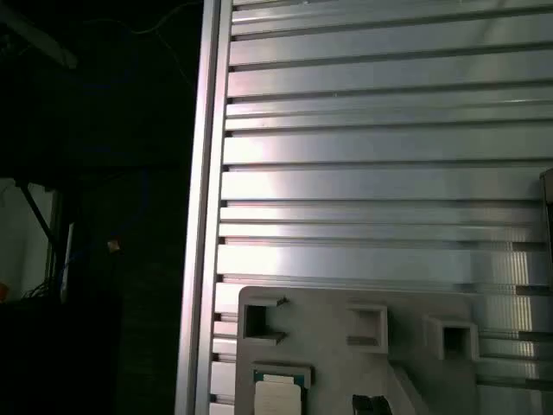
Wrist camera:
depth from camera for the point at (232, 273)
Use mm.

351 mm

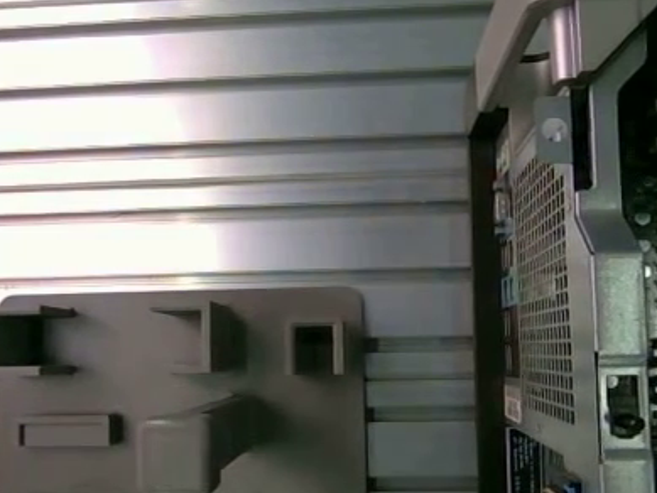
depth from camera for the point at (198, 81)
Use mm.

416 mm

